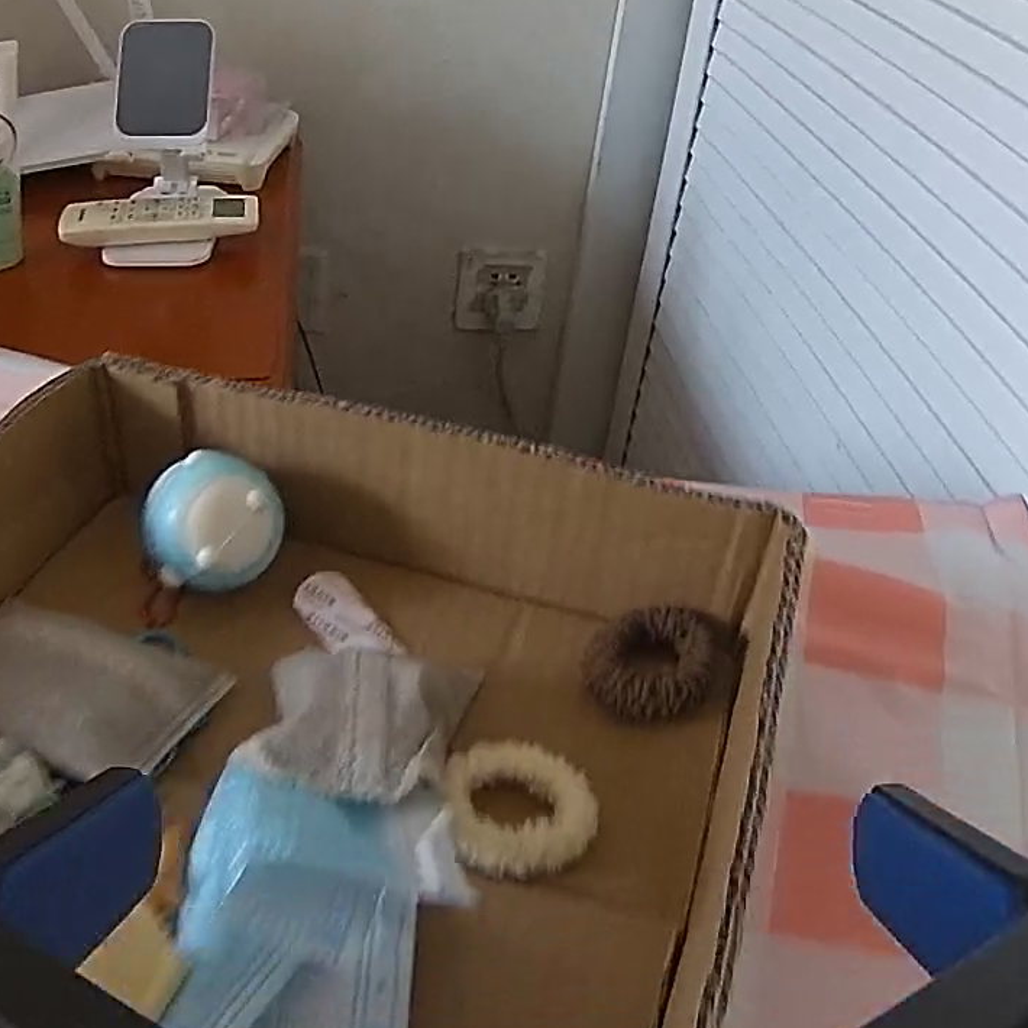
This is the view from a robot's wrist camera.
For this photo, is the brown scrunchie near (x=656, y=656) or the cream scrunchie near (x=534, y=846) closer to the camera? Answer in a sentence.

Comparing how far the brown scrunchie near (x=656, y=656) and the cream scrunchie near (x=534, y=846) are from the camera, the nearer is the cream scrunchie.

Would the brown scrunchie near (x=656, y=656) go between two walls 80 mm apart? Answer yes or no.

yes

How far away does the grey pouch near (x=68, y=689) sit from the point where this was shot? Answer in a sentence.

Seen from the camera, the grey pouch near (x=68, y=689) lies at a depth of 288 mm.

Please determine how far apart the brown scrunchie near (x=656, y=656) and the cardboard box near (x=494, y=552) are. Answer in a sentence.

The brown scrunchie near (x=656, y=656) and the cardboard box near (x=494, y=552) are 65 mm apart.

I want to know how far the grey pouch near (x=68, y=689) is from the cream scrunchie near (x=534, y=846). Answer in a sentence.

A string stretched from the grey pouch near (x=68, y=689) to the cream scrunchie near (x=534, y=846) would measure 139 mm.

